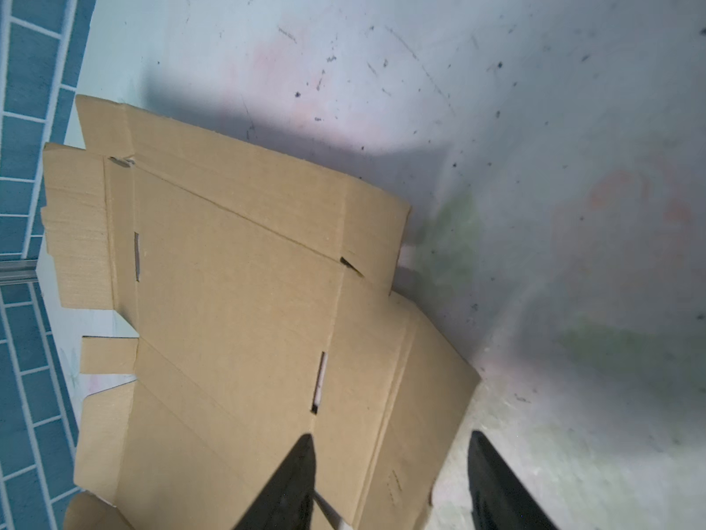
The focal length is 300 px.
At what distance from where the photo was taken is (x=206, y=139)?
183 mm

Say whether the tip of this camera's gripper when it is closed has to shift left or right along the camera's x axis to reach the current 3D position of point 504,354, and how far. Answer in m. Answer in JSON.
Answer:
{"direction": "right", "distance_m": 0.050}

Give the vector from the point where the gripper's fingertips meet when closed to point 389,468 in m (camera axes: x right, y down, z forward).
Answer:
(0.008, 0.040, 0.051)

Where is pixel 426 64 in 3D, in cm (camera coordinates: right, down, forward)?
(3.1, -7.7, 12.3)

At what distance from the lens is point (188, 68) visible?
0.782 feet

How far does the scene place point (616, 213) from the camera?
86 millimetres

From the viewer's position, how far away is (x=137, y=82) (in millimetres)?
294

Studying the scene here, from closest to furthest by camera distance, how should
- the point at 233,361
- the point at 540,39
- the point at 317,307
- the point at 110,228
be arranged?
the point at 540,39 < the point at 317,307 < the point at 233,361 < the point at 110,228

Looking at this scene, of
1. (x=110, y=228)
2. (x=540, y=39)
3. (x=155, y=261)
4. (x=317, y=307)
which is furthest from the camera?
(x=110, y=228)

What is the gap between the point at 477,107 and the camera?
111mm

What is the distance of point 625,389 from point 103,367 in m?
0.369

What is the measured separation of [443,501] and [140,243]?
0.270 m

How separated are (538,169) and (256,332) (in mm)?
167

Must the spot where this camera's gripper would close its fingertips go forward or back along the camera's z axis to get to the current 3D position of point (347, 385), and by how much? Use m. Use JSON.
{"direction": "forward", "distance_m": 0.059}

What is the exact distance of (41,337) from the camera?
2.167 feet

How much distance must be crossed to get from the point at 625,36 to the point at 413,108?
0.233ft

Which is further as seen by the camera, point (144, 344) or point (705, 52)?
point (144, 344)

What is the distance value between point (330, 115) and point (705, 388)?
0.175 m

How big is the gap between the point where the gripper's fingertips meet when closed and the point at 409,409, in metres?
0.043

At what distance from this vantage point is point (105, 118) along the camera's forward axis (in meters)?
0.238

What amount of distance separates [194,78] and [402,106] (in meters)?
0.179

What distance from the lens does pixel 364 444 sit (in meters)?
0.149

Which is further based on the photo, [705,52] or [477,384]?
[477,384]

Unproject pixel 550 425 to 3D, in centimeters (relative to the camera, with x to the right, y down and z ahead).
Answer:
(7.4, 5.6, 10.1)

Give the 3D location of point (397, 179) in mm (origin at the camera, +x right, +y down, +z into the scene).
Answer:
(21, -35, 135)

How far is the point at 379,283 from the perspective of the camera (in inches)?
5.24
